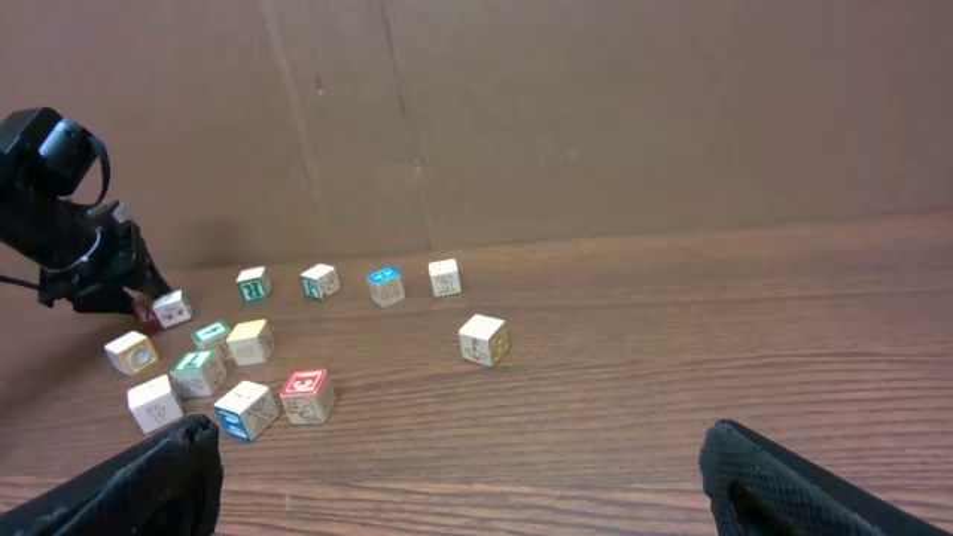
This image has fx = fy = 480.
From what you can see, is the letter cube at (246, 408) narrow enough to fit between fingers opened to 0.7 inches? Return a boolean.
False

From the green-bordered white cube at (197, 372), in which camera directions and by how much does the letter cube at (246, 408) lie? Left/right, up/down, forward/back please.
2.7 inches right, 0.6 inches down, 2.2 inches back

